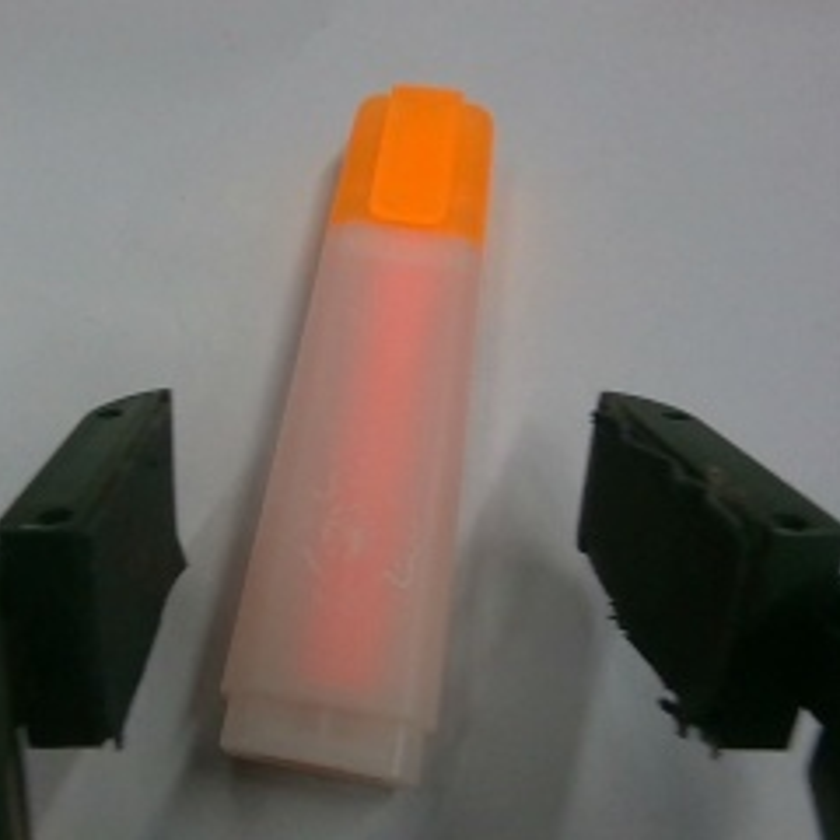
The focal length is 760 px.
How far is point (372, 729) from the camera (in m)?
0.087
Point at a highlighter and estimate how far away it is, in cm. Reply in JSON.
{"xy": [344, 603], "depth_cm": 9.1}
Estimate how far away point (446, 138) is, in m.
0.131
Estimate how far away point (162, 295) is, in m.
0.136
